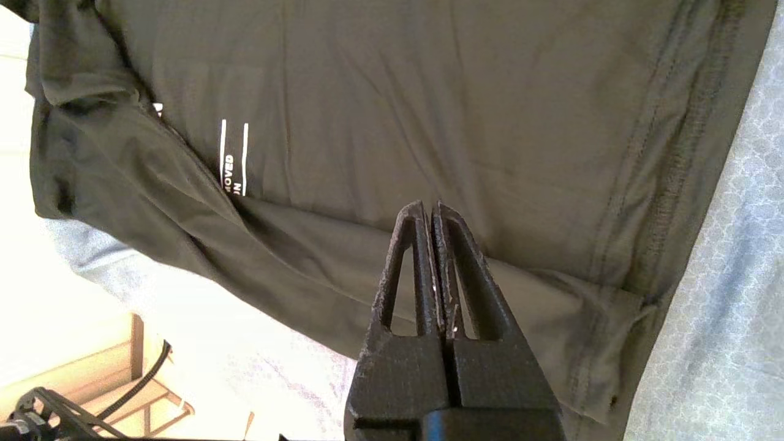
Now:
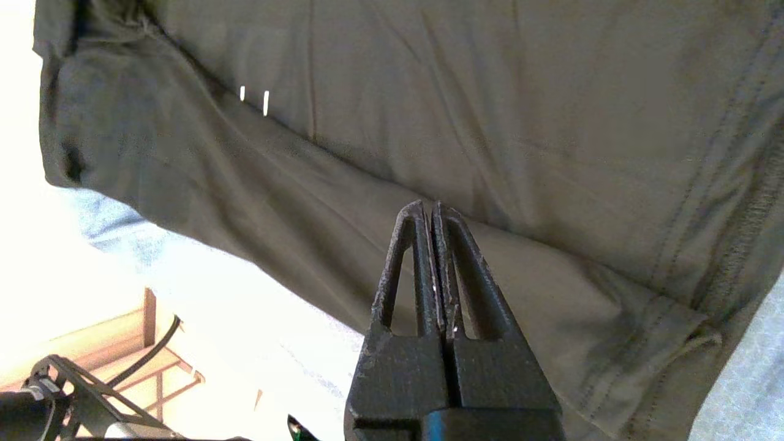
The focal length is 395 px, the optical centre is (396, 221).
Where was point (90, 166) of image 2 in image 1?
[79, 198]
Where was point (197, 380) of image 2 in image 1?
[186, 411]
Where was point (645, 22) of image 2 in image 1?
[563, 58]
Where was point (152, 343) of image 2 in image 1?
[139, 376]
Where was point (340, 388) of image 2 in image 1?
[322, 399]
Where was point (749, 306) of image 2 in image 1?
[665, 296]
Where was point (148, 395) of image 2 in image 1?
[136, 429]
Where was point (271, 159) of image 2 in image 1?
[252, 185]
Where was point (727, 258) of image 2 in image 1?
[645, 255]
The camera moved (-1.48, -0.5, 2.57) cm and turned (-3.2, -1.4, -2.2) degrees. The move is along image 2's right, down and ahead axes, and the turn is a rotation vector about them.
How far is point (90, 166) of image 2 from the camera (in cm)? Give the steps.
Match in image 1: (79, 198)
Lens distortion: small
With the camera's turn undone = (79, 198) rotated by (3.2, 1.4, 2.2) degrees = (94, 165)
Shift in x = 94 - 90 = 4 px, too small to triangulate
Depth by eye ≈ 42.9 cm
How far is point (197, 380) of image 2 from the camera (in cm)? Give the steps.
Match in image 1: (186, 411)
Lens distortion: small
With the camera's turn undone = (186, 411) rotated by (3.2, 1.4, 2.2) degrees = (197, 375)
Shift in y = 375 - 380 = -5 px, too small to triangulate
Depth by eye ≈ 151.1 cm
